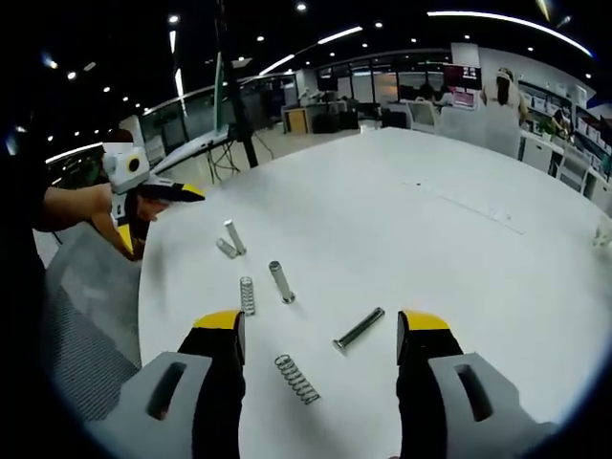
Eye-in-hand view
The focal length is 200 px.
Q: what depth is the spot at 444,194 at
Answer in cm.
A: approximately 35.3 cm
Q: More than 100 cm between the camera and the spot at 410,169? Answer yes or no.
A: no
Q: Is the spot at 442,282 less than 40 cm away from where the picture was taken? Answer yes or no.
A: yes
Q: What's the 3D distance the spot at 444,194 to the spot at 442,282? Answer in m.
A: approximately 0.234 m
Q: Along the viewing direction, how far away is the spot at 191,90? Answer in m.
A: approximately 3.790 m
